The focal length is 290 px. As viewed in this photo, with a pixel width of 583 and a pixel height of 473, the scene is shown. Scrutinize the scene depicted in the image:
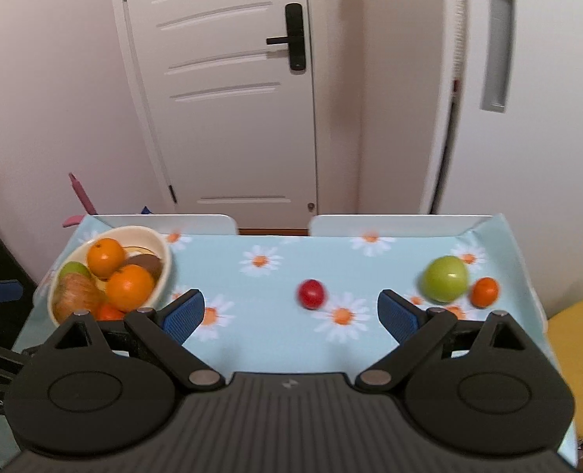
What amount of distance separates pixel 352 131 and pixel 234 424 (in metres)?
1.267

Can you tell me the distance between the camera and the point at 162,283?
0.322 m

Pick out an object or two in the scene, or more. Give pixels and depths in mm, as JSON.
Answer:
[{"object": "red tomato", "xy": [311, 293], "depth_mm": 316}, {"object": "green apple", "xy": [444, 278], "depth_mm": 290}, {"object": "table", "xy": [269, 265], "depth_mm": 381}, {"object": "small tangerine", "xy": [485, 291], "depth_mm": 284}, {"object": "white door", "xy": [226, 101], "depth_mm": 1136}, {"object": "cream bowl", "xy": [164, 253], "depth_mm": 364}]

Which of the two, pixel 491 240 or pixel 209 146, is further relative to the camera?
pixel 209 146

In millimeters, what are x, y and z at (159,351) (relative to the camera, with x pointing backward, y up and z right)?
(-66, -30, -34)

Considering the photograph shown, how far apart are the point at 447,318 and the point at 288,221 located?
148.0 cm

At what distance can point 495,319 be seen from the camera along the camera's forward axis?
0.075 metres

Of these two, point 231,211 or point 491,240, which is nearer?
point 491,240

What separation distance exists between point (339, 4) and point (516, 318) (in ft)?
3.658

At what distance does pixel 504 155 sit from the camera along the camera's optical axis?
36.7 cm

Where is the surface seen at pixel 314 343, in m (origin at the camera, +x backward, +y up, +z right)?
(-0.294, -0.114, 0.024)

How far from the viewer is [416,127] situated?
446mm

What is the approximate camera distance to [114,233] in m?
0.404

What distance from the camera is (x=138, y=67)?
1.022 metres

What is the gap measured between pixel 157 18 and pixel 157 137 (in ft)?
1.939

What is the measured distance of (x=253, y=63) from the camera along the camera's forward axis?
101.7cm

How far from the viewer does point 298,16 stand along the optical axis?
859 mm
